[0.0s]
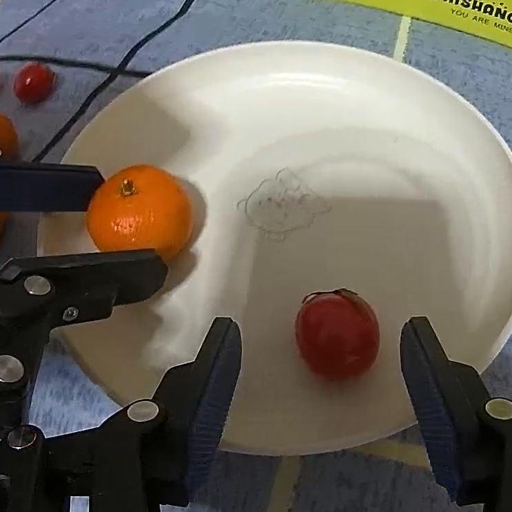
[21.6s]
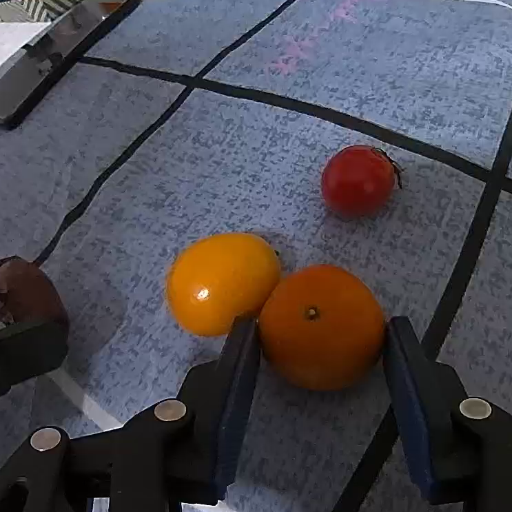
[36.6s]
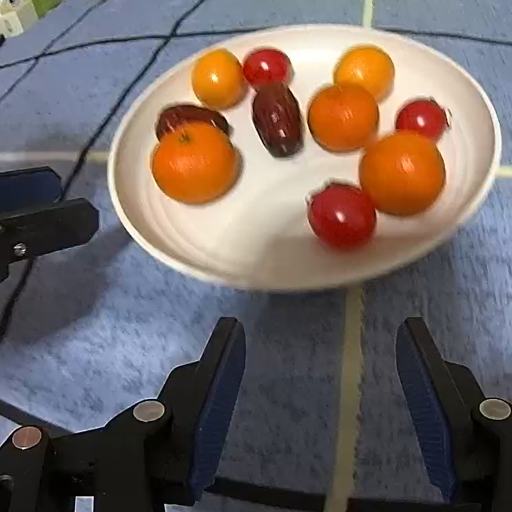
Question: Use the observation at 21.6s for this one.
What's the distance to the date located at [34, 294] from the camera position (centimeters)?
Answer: 11.4 cm

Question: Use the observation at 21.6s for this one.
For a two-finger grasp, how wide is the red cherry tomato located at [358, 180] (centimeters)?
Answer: 3.0 cm

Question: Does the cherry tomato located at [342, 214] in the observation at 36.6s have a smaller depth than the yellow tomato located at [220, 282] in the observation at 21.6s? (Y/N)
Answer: N

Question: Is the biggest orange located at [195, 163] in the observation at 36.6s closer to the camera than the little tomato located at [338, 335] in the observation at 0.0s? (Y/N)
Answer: N

